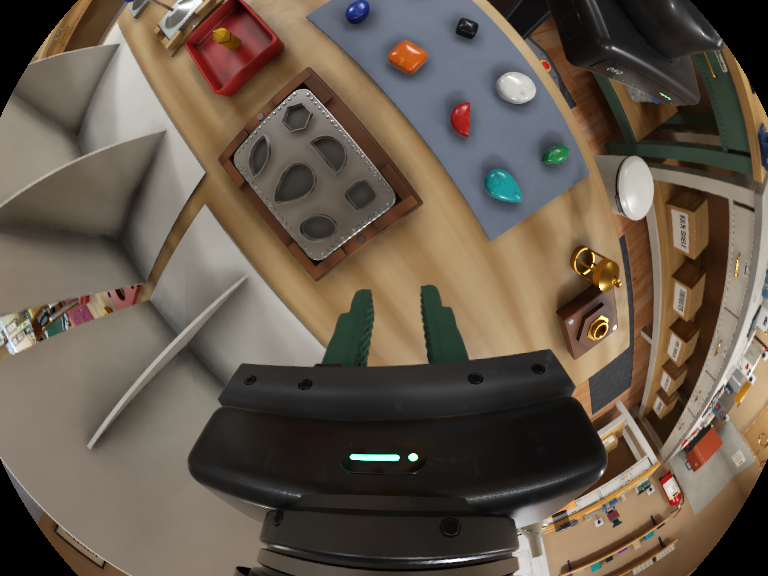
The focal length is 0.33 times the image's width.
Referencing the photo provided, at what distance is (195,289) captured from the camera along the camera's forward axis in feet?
0.766

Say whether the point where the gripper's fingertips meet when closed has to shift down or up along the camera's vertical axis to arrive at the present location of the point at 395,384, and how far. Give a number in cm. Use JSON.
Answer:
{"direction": "down", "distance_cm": 1.9}

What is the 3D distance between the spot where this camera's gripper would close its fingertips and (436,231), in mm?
74

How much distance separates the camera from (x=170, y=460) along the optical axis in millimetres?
121

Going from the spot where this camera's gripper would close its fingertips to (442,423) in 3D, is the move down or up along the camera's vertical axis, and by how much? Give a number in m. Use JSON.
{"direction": "down", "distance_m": 0.024}

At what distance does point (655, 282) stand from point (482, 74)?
1.686 metres

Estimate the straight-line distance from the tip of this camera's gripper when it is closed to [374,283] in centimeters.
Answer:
6.2

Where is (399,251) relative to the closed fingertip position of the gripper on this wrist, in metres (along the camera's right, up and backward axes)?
(0.005, 0.039, -0.045)

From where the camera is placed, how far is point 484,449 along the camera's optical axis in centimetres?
4.5

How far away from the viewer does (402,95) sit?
0.499ft

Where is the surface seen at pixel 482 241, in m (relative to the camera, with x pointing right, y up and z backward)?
(0.083, 0.039, -0.200)

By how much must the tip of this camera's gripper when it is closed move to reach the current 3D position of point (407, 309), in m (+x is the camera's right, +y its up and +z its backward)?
(0.013, -0.011, -0.068)

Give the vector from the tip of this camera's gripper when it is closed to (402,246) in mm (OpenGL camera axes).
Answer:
(7, 43, -43)

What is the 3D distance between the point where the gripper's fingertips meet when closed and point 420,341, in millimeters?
98

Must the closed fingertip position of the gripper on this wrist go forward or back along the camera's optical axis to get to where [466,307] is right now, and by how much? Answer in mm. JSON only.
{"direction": "forward", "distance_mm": 64}

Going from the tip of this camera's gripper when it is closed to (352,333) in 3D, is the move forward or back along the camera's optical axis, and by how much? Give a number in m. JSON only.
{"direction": "back", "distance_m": 0.047}

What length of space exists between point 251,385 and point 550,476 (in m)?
0.086

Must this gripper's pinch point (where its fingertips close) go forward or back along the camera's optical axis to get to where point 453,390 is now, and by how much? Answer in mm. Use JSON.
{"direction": "back", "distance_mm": 100}

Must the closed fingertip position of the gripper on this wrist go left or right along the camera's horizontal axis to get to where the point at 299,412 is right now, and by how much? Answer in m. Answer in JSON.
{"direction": "left", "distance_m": 0.032}

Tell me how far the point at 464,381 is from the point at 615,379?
2495mm
